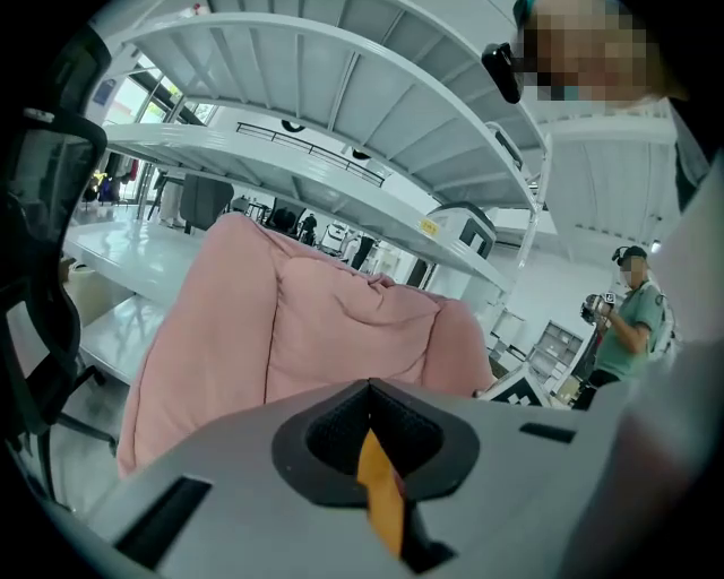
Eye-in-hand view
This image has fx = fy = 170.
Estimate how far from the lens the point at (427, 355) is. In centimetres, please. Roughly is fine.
Around 40 cm

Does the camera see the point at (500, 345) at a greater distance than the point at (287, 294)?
Yes

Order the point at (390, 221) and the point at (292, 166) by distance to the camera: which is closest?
The point at (292, 166)

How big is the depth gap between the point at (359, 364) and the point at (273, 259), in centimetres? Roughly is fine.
Around 5 cm

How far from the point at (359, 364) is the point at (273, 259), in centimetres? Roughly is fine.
Around 24 cm

